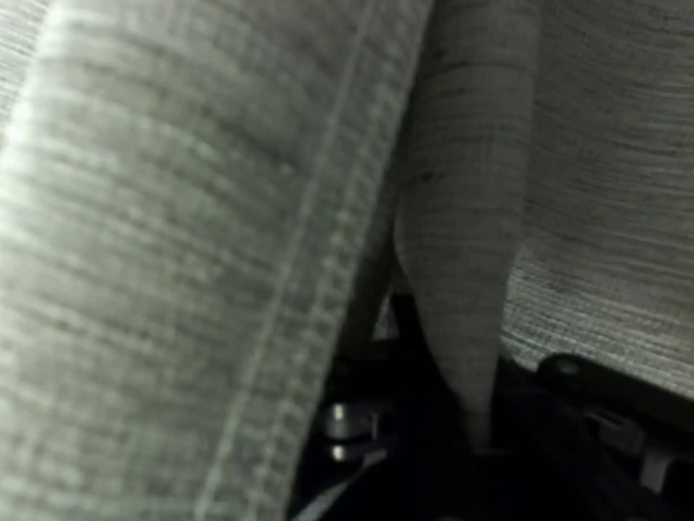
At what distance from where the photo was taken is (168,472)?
7.7 cm

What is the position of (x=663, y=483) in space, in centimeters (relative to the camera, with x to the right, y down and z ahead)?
(6.0, 4.3, 10.6)

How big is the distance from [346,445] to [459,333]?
3.9 centimetres

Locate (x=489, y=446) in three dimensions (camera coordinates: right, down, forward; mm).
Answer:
(27, 36, 104)

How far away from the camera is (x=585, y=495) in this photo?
0.252 ft

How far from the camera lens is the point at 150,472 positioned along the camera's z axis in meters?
0.07

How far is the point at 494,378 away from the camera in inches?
4.34

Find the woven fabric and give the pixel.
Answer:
[138, 254]

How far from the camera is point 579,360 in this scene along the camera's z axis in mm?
124

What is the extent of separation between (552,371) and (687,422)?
26mm

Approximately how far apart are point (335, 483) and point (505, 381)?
43 millimetres

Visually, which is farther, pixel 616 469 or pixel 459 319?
pixel 459 319

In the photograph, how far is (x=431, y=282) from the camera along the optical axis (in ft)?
0.35

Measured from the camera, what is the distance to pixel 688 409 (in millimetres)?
109

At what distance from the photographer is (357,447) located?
124 millimetres
